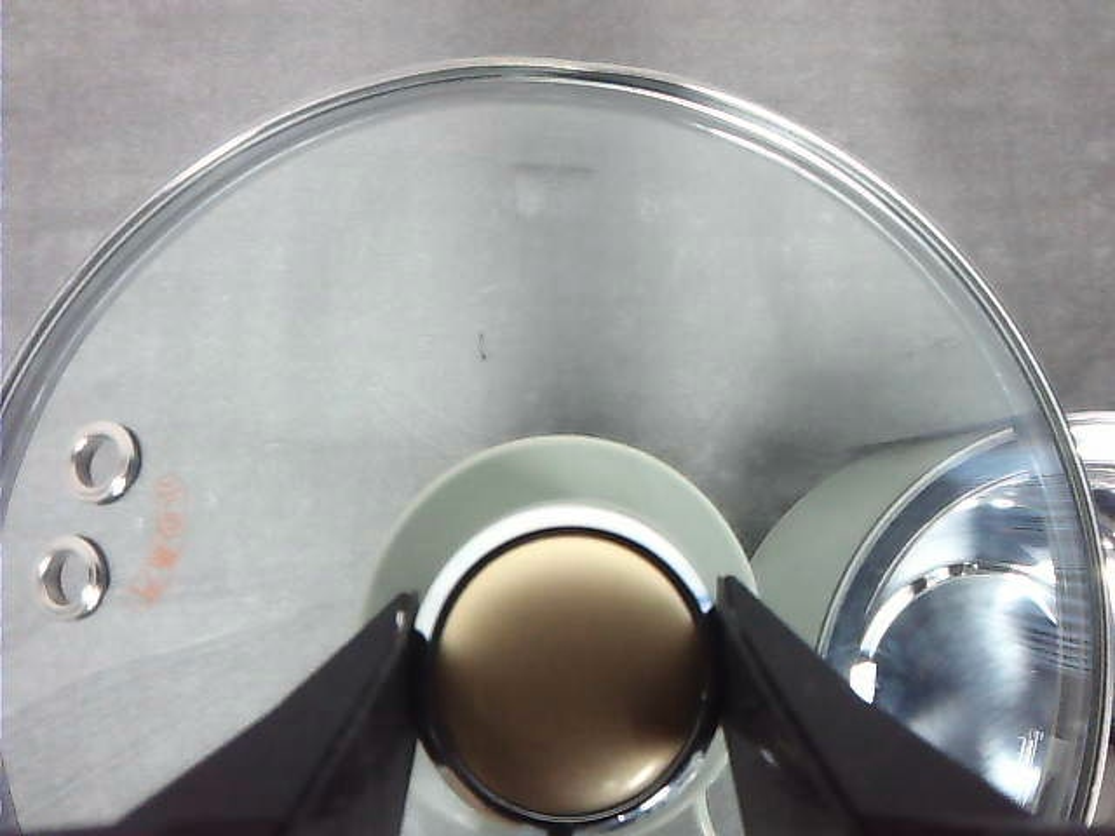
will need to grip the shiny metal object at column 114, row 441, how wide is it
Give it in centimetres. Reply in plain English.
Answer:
I'd estimate 3.4 cm.
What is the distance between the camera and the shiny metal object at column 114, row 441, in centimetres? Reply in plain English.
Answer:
About 40.7 cm from the camera.
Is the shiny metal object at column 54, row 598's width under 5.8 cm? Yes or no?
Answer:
Yes.
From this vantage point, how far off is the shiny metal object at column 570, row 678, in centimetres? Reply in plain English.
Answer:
Close to 10.8 cm.
